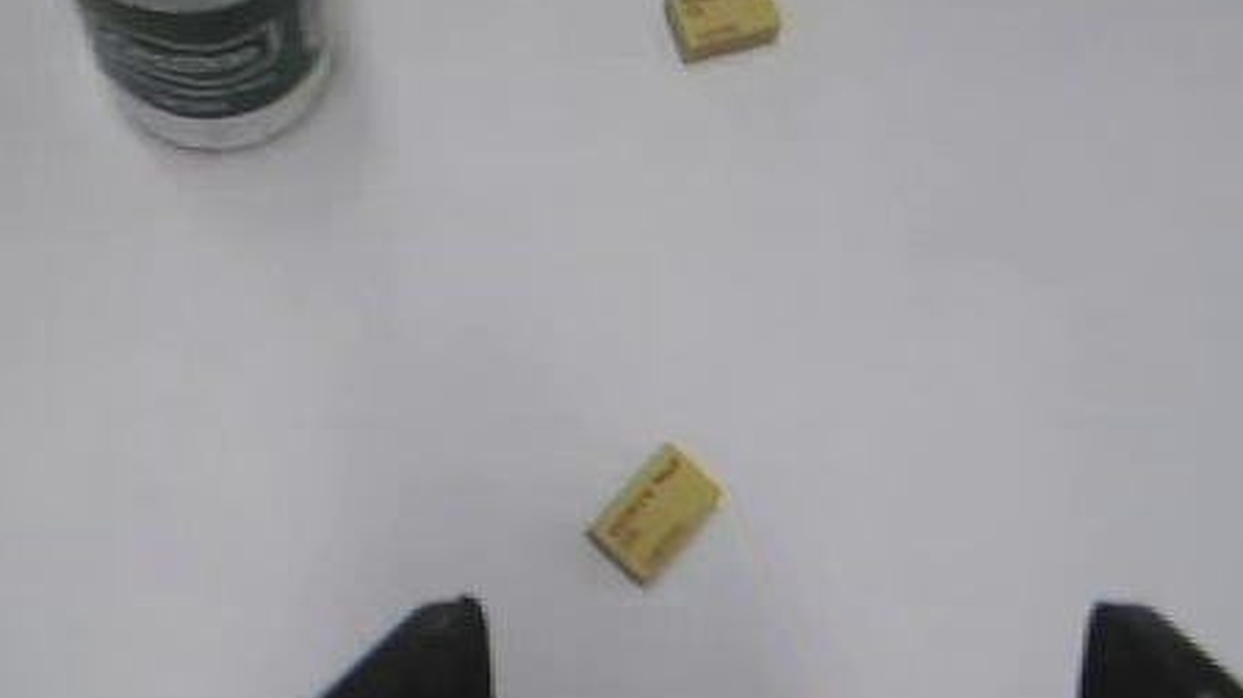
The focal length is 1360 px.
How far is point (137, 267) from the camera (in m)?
0.32
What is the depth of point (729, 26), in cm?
36.6
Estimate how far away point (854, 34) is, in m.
0.38
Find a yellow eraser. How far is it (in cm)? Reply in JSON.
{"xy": [671, 497], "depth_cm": 32.5}
